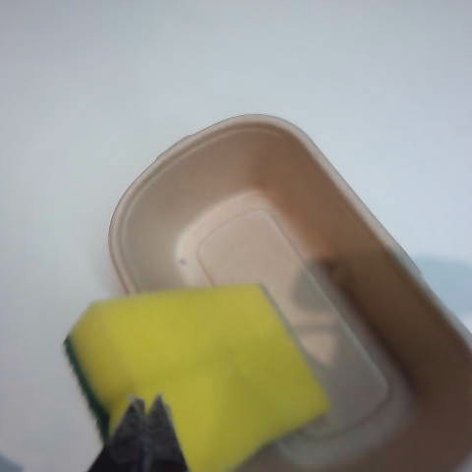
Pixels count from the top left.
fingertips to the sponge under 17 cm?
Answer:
Yes
